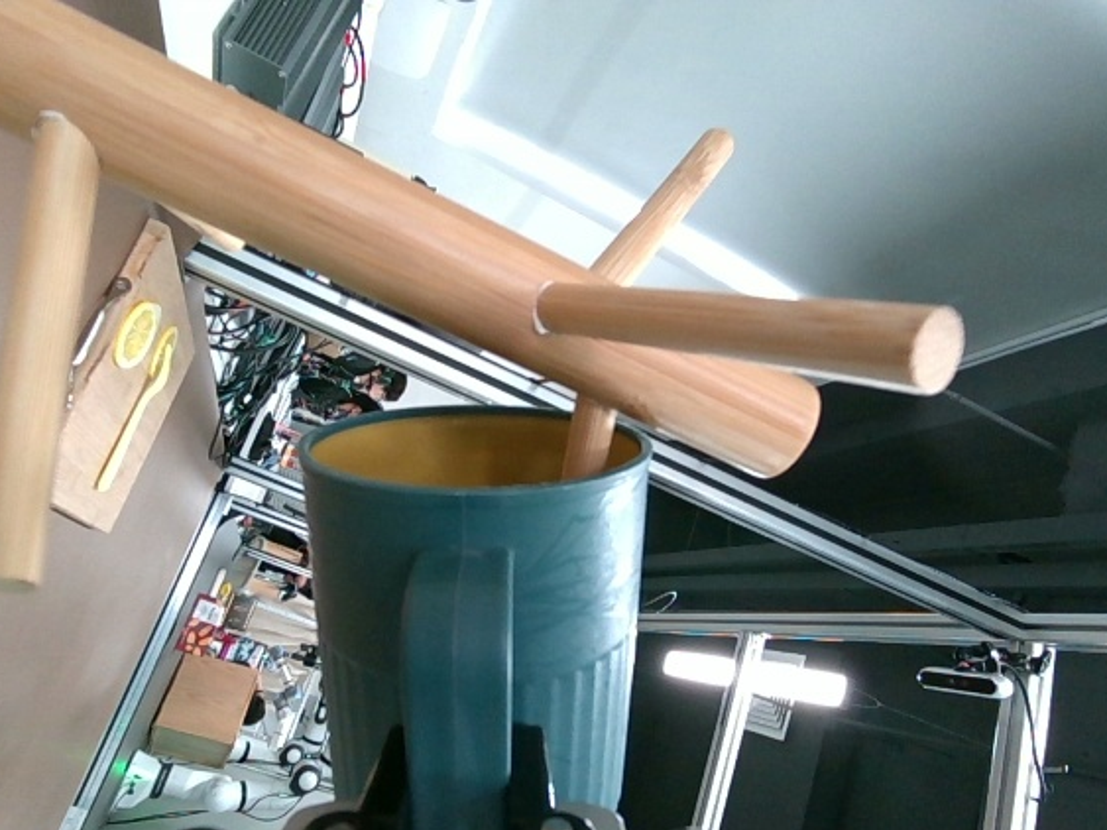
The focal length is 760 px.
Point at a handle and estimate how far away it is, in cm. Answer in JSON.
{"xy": [457, 604], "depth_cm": 12.3}
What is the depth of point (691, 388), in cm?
15.8
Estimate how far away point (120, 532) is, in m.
1.018
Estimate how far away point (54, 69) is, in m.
0.126
